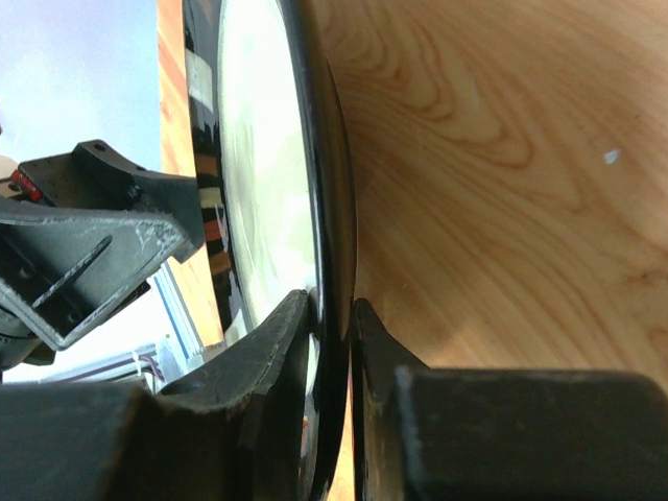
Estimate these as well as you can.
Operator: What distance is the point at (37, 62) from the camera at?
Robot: The photo places the point at (37, 62) at a depth of 39.5cm.
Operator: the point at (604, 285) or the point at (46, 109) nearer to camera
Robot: For the point at (604, 285) versus the point at (46, 109), closer to the camera is the point at (604, 285).
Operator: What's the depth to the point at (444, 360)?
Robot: Seen from the camera, the point at (444, 360) lies at a depth of 15.8cm.
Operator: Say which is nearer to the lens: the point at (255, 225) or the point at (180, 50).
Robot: Comparing the point at (255, 225) with the point at (180, 50), the nearer to the camera is the point at (255, 225).
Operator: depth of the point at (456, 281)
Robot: From the look of it, the point at (456, 281) is 14.5cm from the camera.
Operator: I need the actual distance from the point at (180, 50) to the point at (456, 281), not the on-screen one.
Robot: From the point at (180, 50) to the point at (456, 281) it is 29.3cm.
